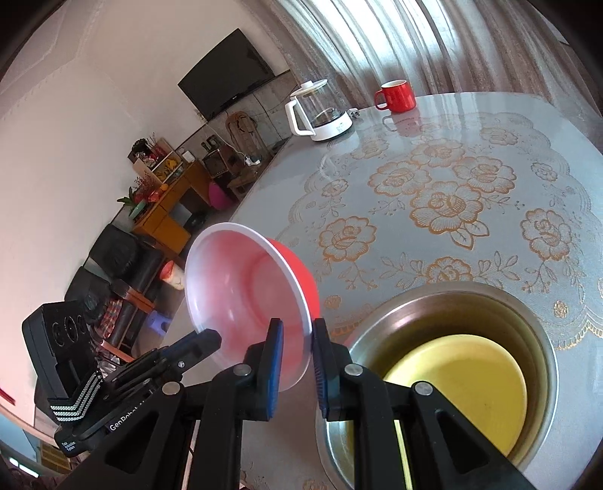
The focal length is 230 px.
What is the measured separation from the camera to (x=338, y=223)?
0.342 m

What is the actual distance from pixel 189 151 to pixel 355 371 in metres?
3.240

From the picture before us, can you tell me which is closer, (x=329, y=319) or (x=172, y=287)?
(x=329, y=319)

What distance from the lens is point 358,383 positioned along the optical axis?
0.072 m

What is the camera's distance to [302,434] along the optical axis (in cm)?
18.4

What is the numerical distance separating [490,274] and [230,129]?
2534 mm

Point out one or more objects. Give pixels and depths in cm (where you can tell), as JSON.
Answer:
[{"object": "bowl", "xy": [248, 297], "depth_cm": 18.1}, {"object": "steel basin", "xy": [539, 339]}, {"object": "yellow plate", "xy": [463, 388]}]

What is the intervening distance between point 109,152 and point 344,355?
3.497m

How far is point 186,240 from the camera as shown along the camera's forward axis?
2.686m

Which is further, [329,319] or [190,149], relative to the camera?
[190,149]

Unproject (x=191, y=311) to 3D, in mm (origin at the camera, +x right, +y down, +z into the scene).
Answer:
(-81, 37, 168)

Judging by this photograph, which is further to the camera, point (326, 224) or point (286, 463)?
point (326, 224)

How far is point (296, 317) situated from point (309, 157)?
503 mm

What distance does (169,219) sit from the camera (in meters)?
2.478

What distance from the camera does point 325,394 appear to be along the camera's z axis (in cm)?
7.2

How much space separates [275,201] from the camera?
1.610 ft

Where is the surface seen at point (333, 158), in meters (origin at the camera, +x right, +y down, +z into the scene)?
(0.088, -0.241, 0.486)

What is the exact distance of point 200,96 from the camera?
1796mm
